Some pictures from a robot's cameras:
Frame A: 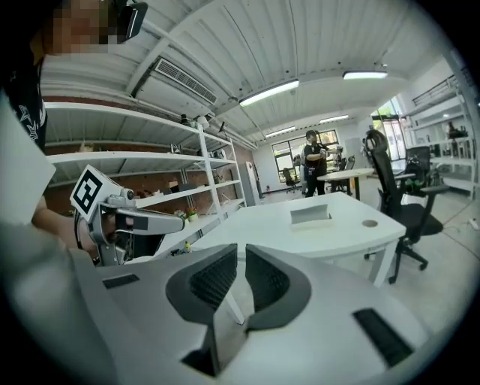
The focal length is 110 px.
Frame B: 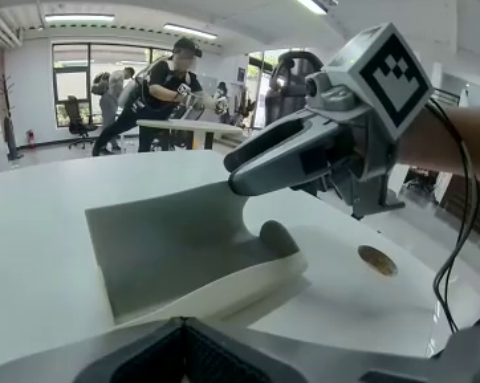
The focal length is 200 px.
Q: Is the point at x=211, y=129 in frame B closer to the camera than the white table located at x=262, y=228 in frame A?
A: No.
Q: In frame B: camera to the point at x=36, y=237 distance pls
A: 0.14 meters.
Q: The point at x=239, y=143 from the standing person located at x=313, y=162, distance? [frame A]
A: 3.29 meters.
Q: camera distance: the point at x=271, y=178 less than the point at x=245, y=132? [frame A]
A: No.
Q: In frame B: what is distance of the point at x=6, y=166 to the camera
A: 1.48 meters.
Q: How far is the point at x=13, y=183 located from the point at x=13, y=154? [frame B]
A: 4.54 meters.
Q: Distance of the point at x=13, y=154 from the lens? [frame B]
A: 2.37 meters.
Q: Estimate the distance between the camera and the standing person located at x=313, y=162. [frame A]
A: 1.95 meters.
